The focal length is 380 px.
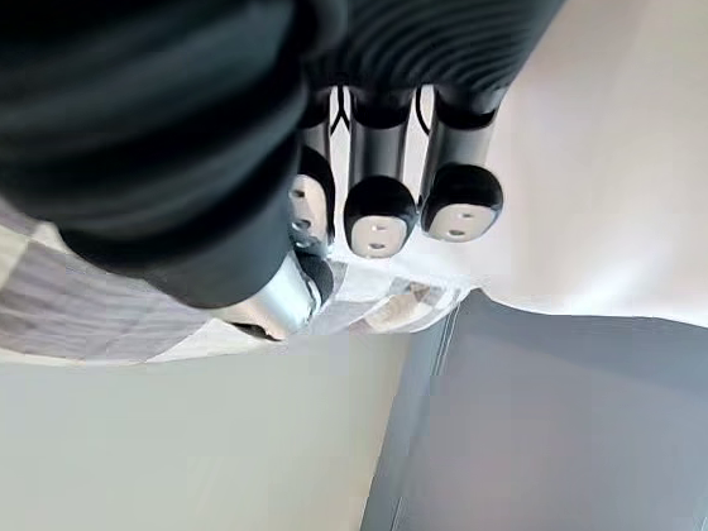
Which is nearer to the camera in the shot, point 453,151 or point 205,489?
point 453,151

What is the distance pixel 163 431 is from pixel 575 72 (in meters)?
0.740

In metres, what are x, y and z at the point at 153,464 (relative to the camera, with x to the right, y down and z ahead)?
(-0.351, 0.349, 0.635)

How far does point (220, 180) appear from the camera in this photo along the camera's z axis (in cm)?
5.9

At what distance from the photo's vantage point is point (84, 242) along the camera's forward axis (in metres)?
0.065

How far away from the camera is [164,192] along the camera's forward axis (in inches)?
2.18

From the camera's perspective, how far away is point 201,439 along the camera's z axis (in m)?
0.715

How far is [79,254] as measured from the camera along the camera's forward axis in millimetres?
67

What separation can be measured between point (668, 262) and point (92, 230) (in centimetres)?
33.5

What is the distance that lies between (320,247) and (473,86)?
0.069 m

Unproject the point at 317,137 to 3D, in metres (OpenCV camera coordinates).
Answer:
(-0.012, -0.040, 0.123)

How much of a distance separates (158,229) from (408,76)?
0.202 ft

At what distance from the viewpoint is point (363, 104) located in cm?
12.3

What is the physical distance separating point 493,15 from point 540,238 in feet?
0.759

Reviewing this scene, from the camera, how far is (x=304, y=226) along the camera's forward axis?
0.132 meters

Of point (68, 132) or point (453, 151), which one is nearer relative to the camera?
point (68, 132)

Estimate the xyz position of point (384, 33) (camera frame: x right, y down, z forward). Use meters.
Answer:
(0.006, -0.043, 0.074)

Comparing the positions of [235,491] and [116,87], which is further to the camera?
[235,491]

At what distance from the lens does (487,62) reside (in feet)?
0.285

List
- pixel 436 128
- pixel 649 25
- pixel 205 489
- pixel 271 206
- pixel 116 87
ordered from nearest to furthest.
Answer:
pixel 116 87 < pixel 271 206 < pixel 436 128 < pixel 649 25 < pixel 205 489

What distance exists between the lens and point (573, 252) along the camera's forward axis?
276mm

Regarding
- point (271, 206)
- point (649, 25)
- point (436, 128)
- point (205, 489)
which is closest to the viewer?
point (271, 206)

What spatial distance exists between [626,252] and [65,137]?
320mm
